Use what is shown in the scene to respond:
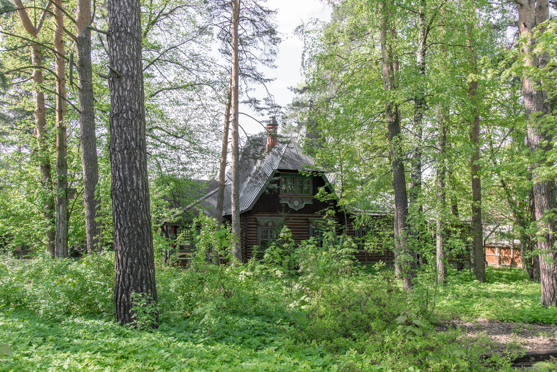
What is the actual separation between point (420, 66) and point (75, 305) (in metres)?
9.92

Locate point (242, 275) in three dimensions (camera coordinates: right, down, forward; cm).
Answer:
(-69, 170, 647)

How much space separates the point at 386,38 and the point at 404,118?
451 centimetres

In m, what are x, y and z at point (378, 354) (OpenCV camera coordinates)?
(1.30, 2.19, 4.42)

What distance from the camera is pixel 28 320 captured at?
504 cm

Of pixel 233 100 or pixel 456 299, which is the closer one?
pixel 456 299

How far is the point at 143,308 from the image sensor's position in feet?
16.0

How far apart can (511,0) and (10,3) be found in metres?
13.1

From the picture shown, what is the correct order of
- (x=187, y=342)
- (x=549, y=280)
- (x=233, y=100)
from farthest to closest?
(x=233, y=100), (x=549, y=280), (x=187, y=342)

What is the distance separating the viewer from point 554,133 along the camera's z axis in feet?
26.5

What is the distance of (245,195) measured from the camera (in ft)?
61.8

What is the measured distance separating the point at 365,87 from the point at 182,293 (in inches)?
309

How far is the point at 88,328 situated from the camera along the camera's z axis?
4.71m

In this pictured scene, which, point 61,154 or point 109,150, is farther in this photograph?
point 61,154

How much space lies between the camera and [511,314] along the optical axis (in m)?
7.63

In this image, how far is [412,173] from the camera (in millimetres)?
9836

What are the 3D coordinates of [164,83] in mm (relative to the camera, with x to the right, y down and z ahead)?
(-5047, -4535, 14969)

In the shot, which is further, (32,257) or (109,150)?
(32,257)

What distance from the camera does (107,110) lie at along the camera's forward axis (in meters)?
13.3

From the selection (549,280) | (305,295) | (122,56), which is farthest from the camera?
(549,280)

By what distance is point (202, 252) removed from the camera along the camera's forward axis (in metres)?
6.53

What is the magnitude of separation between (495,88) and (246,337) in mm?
12179

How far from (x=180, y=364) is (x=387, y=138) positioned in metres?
12.3
